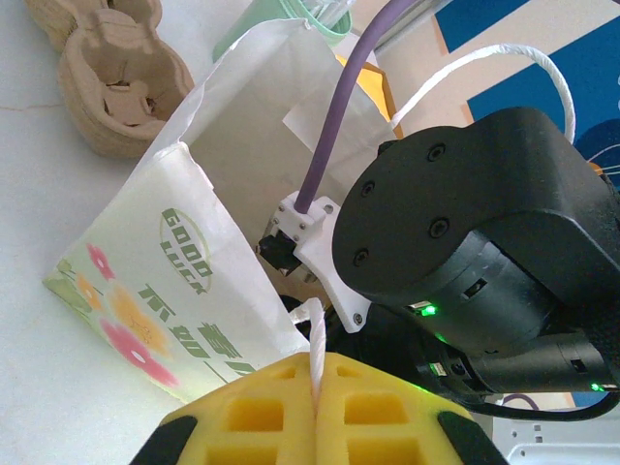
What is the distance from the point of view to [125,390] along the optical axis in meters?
0.32

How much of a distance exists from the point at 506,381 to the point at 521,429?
1.016 ft

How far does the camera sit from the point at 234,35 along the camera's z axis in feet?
1.55

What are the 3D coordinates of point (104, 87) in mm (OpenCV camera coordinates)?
(-189, -132, 346)

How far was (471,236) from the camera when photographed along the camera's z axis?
3.56 inches

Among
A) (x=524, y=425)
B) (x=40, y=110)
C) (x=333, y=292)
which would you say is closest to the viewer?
(x=333, y=292)

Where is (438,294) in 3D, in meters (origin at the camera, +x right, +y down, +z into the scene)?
(0.033, 0.016, 0.099)

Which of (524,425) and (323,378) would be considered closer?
(323,378)

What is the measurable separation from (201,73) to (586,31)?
2.105 feet

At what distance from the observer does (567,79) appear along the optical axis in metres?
0.66

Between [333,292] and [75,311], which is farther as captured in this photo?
[75,311]

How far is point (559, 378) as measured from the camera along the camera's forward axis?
0.14 m

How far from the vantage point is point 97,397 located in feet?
1.00

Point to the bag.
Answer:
(174, 281)

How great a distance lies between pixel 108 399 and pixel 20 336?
0.08m

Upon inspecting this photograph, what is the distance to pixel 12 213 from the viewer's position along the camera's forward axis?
0.30 metres

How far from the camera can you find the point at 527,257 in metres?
0.10

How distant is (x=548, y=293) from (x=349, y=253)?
0.194ft
